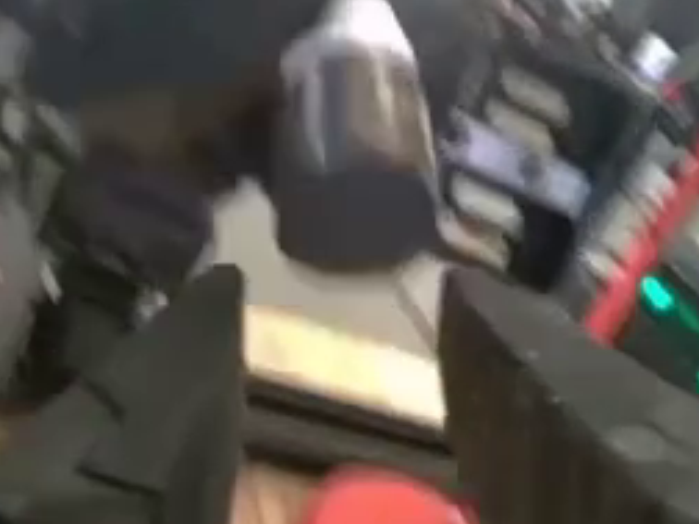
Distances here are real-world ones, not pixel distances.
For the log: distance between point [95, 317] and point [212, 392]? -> Looks like 416mm.
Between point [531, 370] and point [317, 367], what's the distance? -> Approximately 597mm.
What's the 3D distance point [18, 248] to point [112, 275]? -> The distance is about 80mm.
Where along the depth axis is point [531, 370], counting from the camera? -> Depth: 84mm.
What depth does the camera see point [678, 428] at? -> Roughly 74mm from the viewpoint.
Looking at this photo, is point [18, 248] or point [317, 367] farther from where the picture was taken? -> It's point [317, 367].
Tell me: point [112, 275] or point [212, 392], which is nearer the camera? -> It looks like point [212, 392] is nearer.
